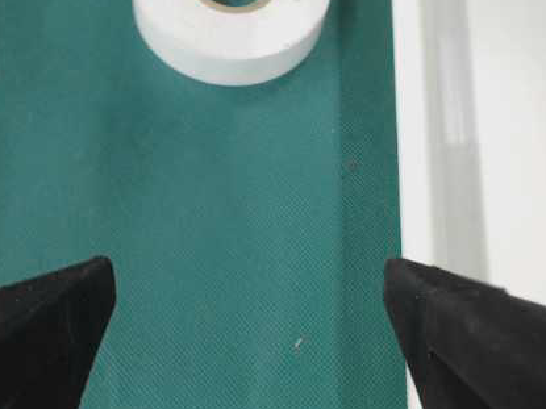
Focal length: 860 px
Give me the range from the camera to pixel 242,15. 31.7 centimeters
depth of pixel 111,50 32.9 centimeters
Depth reading at pixel 151,59? 32.9 centimeters
Find the depth of pixel 134,101. 32.1 centimeters
Let me know whether pixel 175,376 is farther from the camera than 40 centimeters. (yes/no) no
Depth to pixel 95,113, please. 31.7 centimeters
